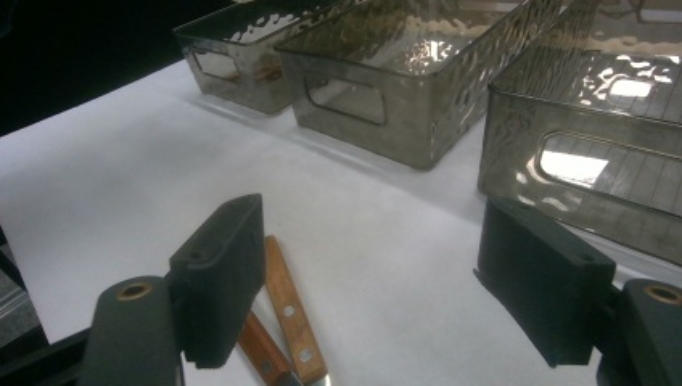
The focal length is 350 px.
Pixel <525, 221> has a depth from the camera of 8 cm.
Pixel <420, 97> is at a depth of 23 cm.
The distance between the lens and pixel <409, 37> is 46 cm.
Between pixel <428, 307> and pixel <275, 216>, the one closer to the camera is pixel <428, 307>.
